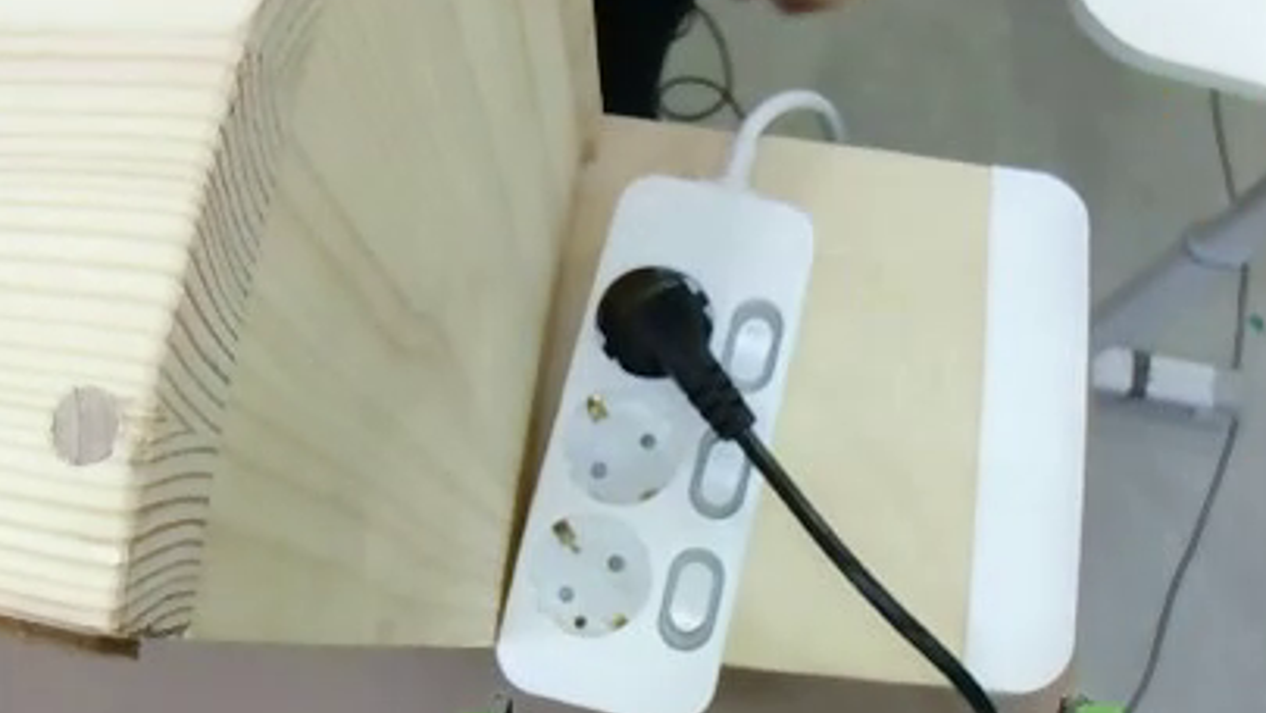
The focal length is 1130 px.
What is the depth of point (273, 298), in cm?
12.6
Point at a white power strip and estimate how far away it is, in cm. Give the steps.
Position in the image: (633, 545)
Edge pixels: (595, 709), (718, 186)
Apparent size = sqrt((718 - 595)**2 + (709 - 186)**2) = 537 px
Real size ~ 17.5 cm
Distance from the camera = focal length * real size / apparent size = 1130 * 17.5 / 537 = 36.8 cm
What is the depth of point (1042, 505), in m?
0.402
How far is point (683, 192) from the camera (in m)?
0.371
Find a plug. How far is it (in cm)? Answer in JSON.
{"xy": [654, 317], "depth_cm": 34.7}
